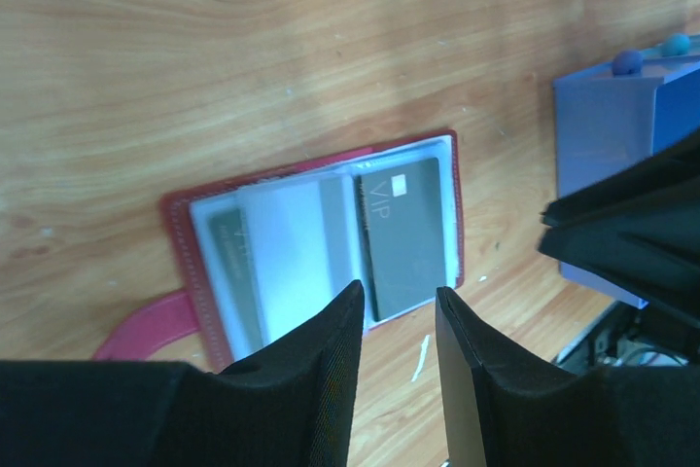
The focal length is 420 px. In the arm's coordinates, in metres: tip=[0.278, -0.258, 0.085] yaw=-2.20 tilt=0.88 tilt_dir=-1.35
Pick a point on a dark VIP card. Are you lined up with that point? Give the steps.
Dark VIP card: at (401, 195)
Where the gripper would land if lowered vertically: (313, 247)
Offset right in the image ≈ 0.053 m
Offset up in the image ≈ 0.021 m
Image right, in the arm's axes = (cos(yaw), sin(yaw)) = (cos(-2.20), sin(-2.20)) = (-0.589, -0.808)
Image up, in the arm's axes = (-sin(yaw), cos(yaw)) = (0.808, -0.589)
Move = offset right × image right + offset up × image up = 0.053 × (-0.589, -0.808) + 0.021 × (0.808, -0.589) = (-0.014, -0.055) m
Goal = tip + move = (0.278, -0.258) + (-0.014, -0.055) = (0.264, -0.313) m
Distance to move = √((-0.014)² + (-0.055)²) = 0.057 m
Lined up (within 0.02 m)? 0.057 ≥ 0.02, so no
